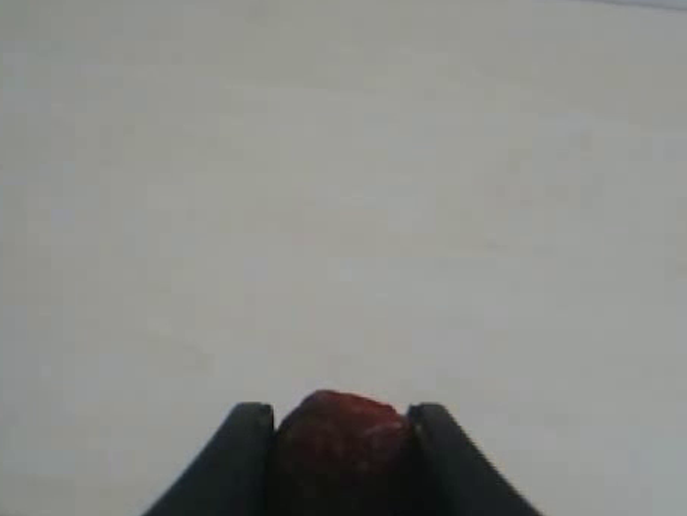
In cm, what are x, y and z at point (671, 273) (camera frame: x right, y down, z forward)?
(11.1, 0.5, 25.3)

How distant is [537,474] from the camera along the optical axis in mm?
236

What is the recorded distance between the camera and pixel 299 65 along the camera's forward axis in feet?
0.908

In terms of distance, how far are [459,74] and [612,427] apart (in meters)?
0.134

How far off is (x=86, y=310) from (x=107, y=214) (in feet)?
0.114

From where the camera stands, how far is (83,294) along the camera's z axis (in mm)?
254

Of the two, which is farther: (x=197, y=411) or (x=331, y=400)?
(x=197, y=411)

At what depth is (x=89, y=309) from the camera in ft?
0.827

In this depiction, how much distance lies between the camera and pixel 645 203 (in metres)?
0.260

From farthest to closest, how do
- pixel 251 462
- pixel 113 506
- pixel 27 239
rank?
pixel 27 239 → pixel 113 506 → pixel 251 462

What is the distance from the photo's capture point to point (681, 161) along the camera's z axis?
0.866ft

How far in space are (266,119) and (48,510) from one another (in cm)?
15.0

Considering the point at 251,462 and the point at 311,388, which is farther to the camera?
the point at 311,388

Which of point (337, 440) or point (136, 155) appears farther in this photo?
point (136, 155)

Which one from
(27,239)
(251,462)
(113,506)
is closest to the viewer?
(251,462)

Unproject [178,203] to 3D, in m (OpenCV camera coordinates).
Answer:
(-0.059, -0.019, 0.262)

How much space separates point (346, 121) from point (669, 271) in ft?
0.404

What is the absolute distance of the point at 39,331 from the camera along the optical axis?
25.0 cm

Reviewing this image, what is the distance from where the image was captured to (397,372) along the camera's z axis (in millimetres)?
245

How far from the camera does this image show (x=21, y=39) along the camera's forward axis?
281mm

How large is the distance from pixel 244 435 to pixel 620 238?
0.627 ft

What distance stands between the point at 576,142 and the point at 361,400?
18.9 cm

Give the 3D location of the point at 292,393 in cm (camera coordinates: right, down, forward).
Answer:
(-1.7, 4.4, 24.4)
